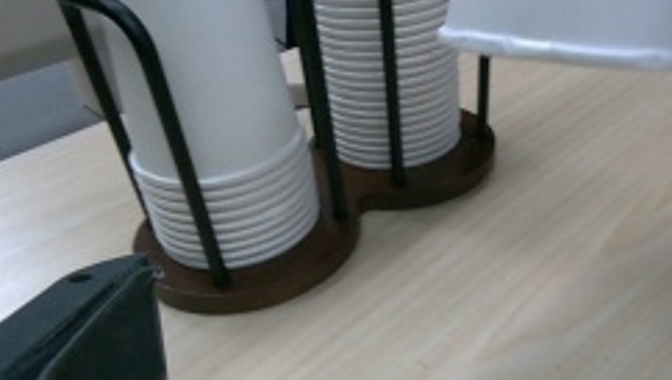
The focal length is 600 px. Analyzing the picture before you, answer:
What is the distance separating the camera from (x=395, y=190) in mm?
300

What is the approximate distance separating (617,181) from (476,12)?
0.188 metres

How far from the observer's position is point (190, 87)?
0.737 ft

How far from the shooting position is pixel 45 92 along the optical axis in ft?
6.621

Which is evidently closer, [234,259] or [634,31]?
[634,31]

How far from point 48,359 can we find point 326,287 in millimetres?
199

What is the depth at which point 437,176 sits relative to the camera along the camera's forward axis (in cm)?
30.5

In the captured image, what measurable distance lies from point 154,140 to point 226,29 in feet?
0.166

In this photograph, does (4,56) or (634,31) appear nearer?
(634,31)

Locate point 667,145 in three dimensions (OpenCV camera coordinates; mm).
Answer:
(187, -25, 322)

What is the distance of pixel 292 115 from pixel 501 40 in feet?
0.415

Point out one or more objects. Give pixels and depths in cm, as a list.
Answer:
- holder (273,273): 25.6 cm

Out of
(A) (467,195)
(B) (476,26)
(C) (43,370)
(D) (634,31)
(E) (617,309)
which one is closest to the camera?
(C) (43,370)

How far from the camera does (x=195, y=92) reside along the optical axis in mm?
226

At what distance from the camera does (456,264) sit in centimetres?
26.2

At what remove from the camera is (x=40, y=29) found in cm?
143.7

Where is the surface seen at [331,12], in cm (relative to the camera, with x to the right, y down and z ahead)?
(-0.1, -8.1, 28.0)

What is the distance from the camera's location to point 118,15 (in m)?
0.196
